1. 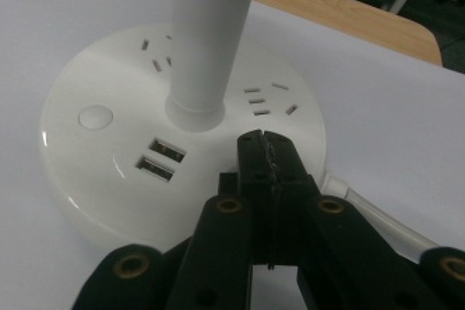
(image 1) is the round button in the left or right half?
left
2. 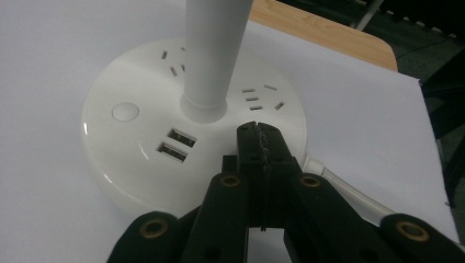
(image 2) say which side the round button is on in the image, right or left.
left
